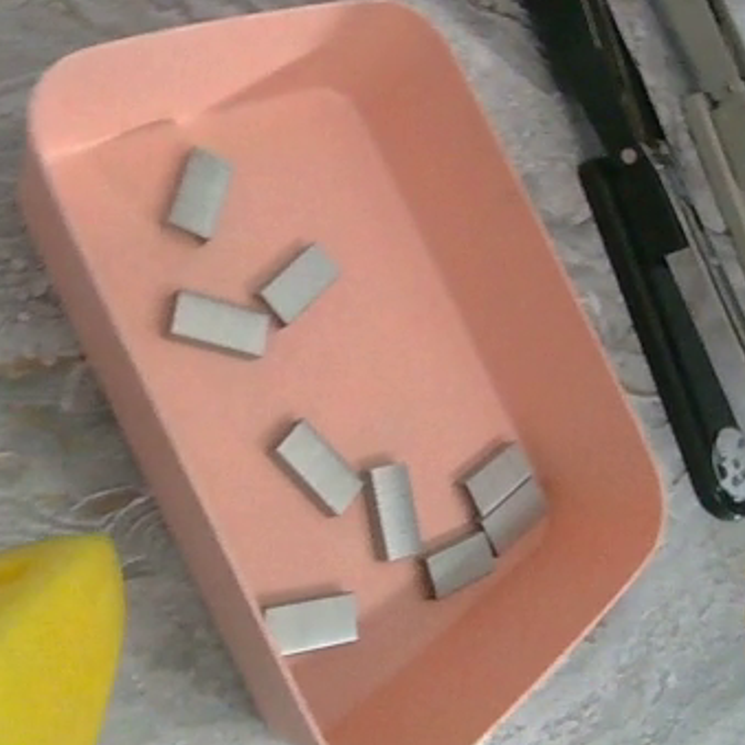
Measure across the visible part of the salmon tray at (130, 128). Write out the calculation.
True span ~ 18.2 cm
Opposite edges: (186, 28), (515, 703)
Apparent span = sqrt((515 - 186)**2 + (703 - 28)**2) = 751 px
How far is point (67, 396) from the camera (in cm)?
20.9
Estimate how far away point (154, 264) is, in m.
0.23
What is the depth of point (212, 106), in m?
0.25
